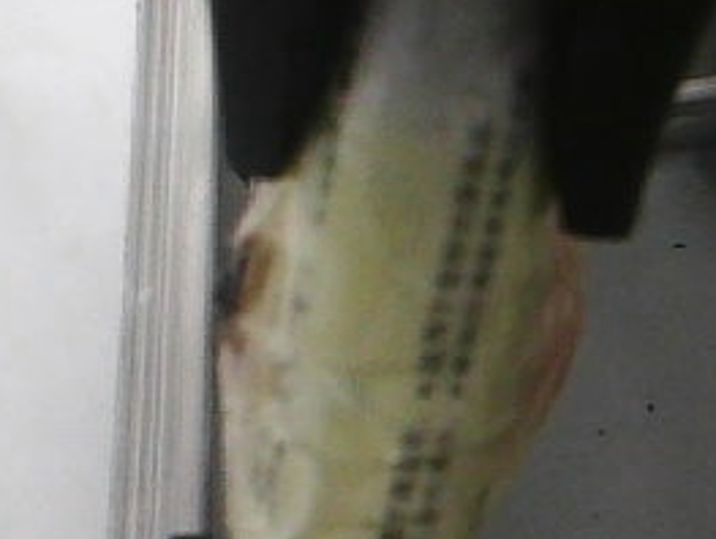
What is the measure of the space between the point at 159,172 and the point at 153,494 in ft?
0.23

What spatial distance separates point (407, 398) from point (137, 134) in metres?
0.21

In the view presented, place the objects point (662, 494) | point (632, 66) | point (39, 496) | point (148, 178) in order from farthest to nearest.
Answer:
point (662, 494), point (148, 178), point (39, 496), point (632, 66)

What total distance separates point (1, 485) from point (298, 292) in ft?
0.55

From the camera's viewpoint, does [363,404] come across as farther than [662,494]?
No

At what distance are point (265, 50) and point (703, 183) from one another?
1.12 metres

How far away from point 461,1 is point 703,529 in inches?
40.47

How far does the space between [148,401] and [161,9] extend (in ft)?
0.30

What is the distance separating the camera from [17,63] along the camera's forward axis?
0.27m

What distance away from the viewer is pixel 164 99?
29.0 cm

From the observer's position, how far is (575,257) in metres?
0.09

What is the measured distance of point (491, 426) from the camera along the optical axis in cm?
9.1

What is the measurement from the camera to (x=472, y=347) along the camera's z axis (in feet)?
0.29

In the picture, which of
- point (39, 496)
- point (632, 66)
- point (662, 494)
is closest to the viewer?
point (632, 66)

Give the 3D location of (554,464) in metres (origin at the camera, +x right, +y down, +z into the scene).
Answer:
(0.159, 0.158, 1.098)

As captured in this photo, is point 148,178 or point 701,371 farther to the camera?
point 701,371

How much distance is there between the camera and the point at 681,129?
3.803 feet

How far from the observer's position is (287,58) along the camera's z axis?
84mm

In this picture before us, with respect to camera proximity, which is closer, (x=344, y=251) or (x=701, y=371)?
(x=344, y=251)

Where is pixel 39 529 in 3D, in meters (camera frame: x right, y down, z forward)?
(-0.058, 0.047, 0.242)

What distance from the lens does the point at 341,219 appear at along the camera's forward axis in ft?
0.28

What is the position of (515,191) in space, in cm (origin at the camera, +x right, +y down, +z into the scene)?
(1.0, -0.5, 8.4)

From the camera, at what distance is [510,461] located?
97 millimetres
